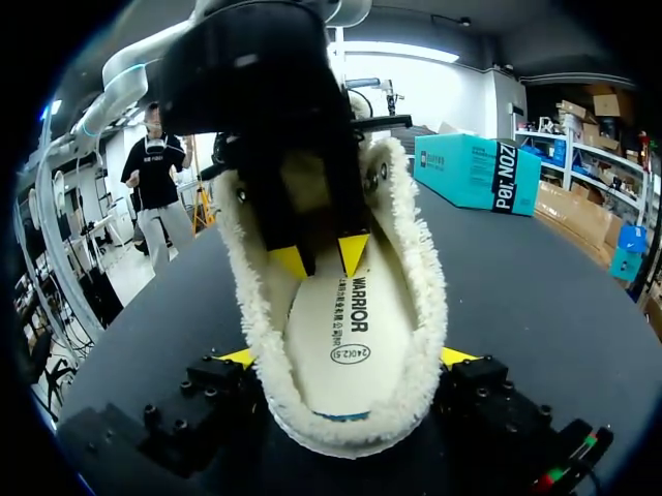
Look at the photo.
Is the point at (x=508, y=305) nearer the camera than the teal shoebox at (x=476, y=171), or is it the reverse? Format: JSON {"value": "point at (x=508, y=305)"}
